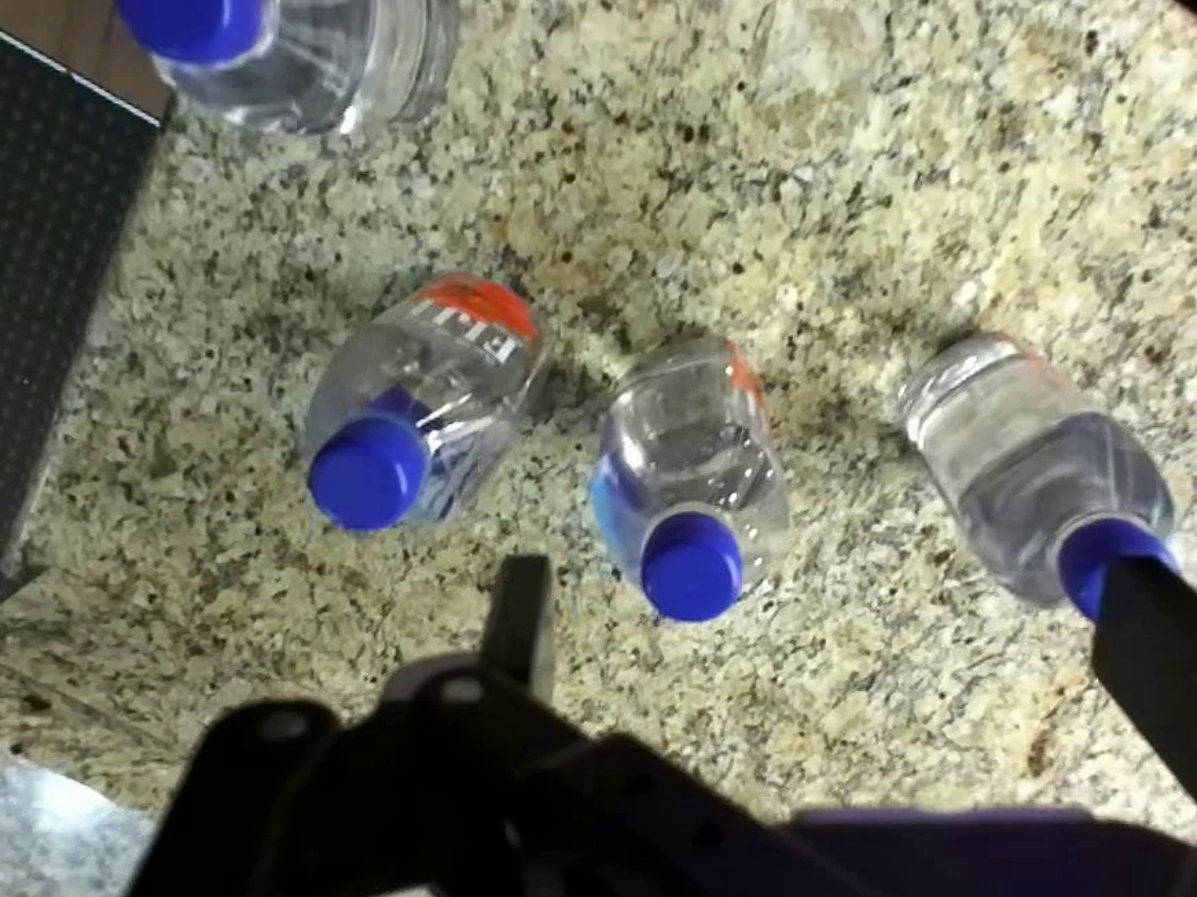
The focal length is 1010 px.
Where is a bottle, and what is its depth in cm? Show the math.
Location: (459, 371)
Endpoints: (337, 350), (500, 459)
Apparent span = sqrt((500 - 337)**2 + (459 - 350)**2) = 196 px
Physical span ~ 6.4 cm
Depth = focal length * physical span / apparent span = 1010 * 6.4 / 196 = 33.0 cm
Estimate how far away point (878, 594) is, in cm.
49.5
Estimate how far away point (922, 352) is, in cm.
44.9
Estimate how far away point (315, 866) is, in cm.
10.3
